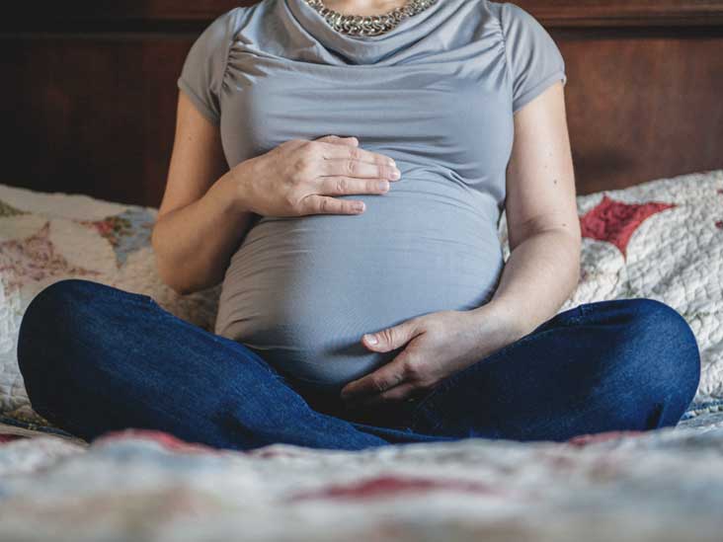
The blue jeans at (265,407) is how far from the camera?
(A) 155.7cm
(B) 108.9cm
A
